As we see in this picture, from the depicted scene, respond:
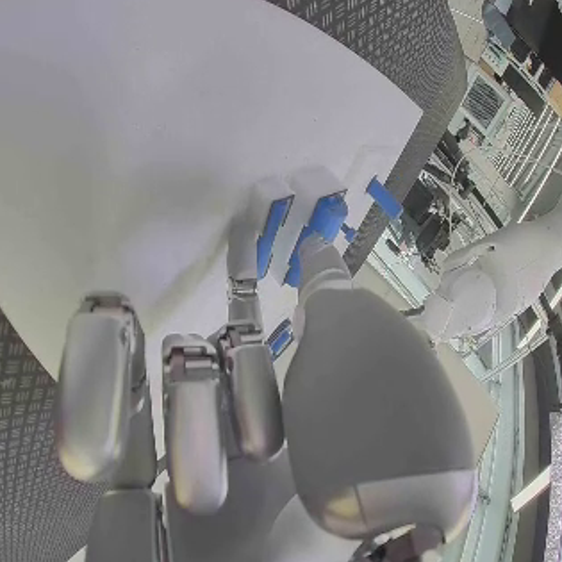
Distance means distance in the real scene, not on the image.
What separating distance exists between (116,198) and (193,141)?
0.101 ft

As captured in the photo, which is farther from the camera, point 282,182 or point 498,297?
point 498,297

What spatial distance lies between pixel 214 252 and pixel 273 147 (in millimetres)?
53

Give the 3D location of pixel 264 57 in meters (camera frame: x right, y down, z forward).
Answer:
(-0.006, -0.068, 0.077)

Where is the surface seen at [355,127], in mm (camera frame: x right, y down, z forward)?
(54, -91, 160)

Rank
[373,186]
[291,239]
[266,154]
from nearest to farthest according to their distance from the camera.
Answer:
1. [266,154]
2. [291,239]
3. [373,186]

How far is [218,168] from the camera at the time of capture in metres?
0.10

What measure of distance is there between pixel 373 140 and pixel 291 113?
0.411 feet

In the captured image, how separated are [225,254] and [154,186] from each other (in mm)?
61

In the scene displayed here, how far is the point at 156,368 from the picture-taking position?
0.469ft

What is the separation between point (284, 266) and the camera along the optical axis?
6.87 inches

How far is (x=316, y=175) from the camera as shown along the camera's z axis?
5.98 inches

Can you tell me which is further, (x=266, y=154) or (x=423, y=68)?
(x=423, y=68)

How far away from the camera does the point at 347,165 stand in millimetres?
186

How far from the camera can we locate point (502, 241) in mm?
280

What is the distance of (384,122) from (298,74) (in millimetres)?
137

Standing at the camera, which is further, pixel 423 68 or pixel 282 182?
pixel 423 68

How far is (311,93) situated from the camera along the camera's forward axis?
107 millimetres

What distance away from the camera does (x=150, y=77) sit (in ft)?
0.18

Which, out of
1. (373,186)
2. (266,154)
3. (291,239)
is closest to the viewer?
(266,154)

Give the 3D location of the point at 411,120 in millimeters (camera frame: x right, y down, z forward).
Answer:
(156, -161, 246)

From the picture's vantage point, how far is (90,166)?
2.16 inches
